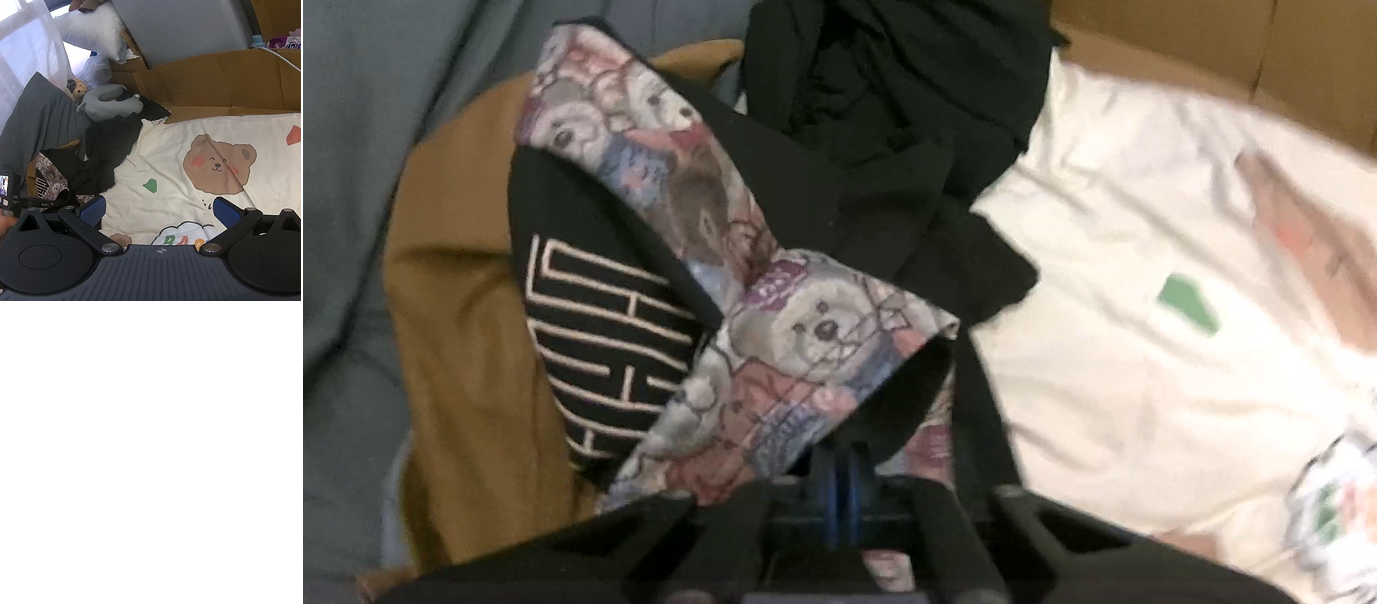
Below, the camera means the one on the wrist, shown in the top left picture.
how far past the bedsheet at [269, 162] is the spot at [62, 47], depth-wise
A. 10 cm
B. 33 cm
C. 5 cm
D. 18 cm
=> B
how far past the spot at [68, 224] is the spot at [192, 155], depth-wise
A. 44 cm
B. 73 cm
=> A
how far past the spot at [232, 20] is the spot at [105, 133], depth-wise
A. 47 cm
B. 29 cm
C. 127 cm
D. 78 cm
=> B
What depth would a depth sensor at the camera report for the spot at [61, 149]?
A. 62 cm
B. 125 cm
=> A
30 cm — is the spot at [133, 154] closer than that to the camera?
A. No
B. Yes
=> A
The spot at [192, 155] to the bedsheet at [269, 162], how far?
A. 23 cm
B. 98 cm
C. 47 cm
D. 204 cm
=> A
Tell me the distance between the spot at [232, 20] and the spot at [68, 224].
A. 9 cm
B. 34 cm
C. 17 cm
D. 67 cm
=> D
